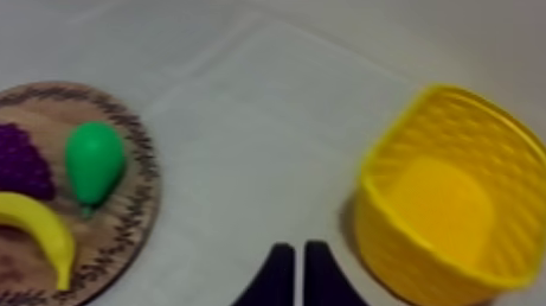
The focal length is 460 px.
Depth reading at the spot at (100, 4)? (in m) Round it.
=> 0.64
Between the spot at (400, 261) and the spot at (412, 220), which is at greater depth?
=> spot at (412, 220)
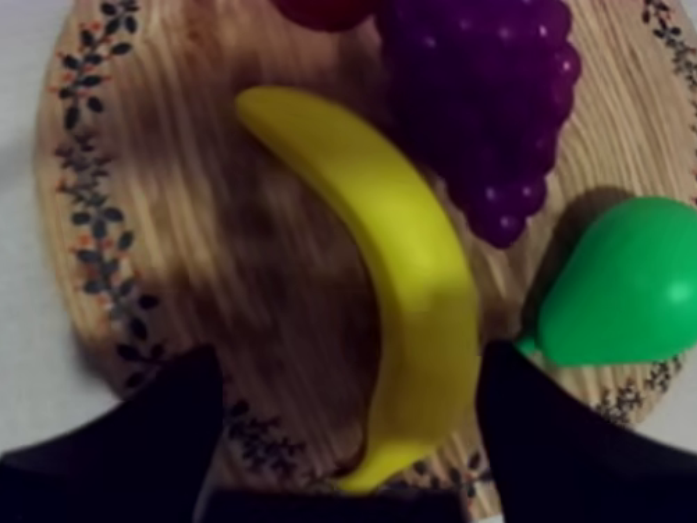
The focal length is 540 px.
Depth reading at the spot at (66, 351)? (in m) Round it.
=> 0.18
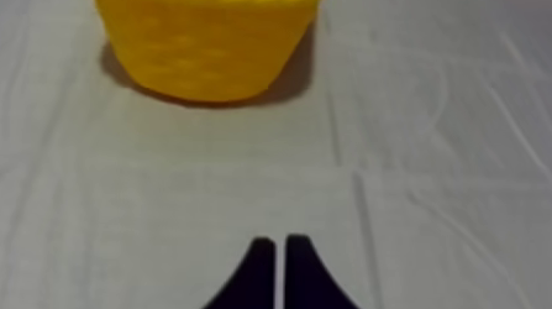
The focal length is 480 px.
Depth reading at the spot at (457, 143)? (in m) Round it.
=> 0.38
